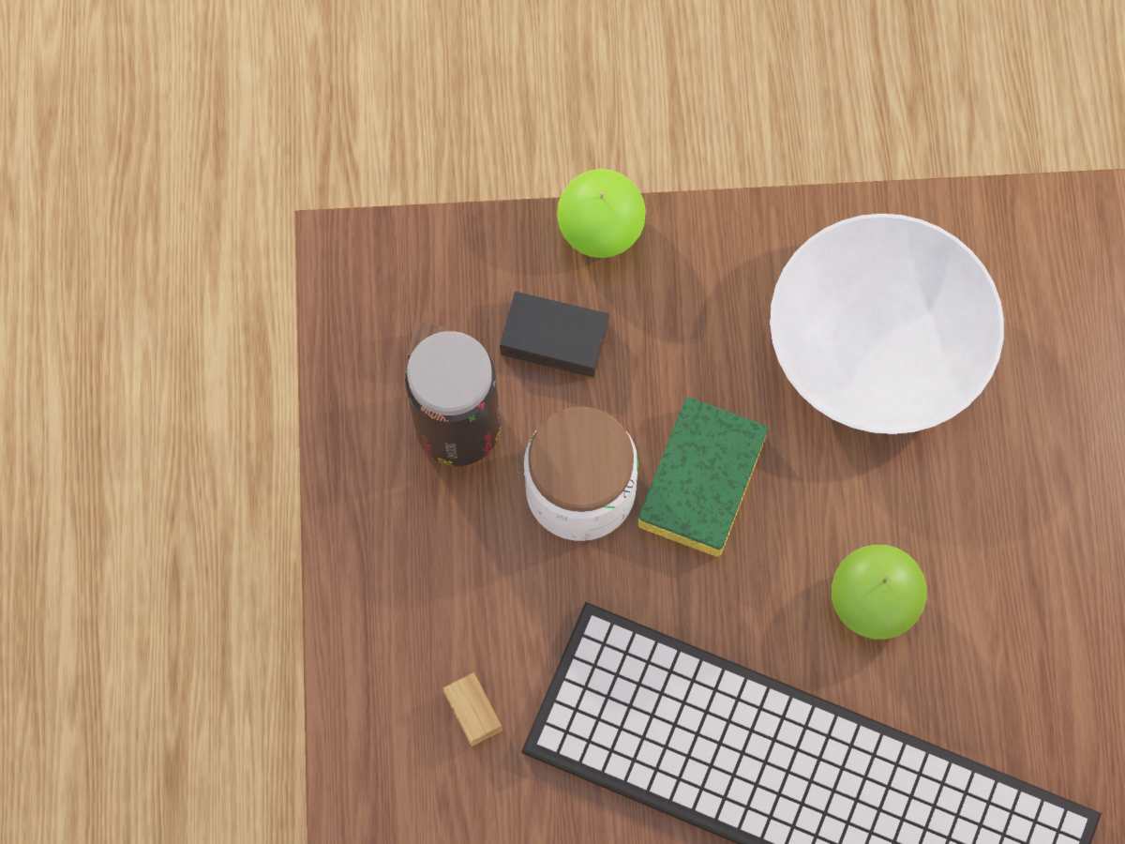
I need to know: is the bowl at (887, 324) nearer the camera than the spot at (559, 186) is?
yes
What's the camera depth reading for the jar at (453, 398)?
1.80 m
Please estimate how far the bowl at (887, 324) lies from the sponge at (702, 476).
0.21 m
Along the viewing direction, how far away is the sponge at (702, 476)?
1.90 m
The spot at (290, 435) or the block at (554, 334), farther from camera?
the spot at (290, 435)
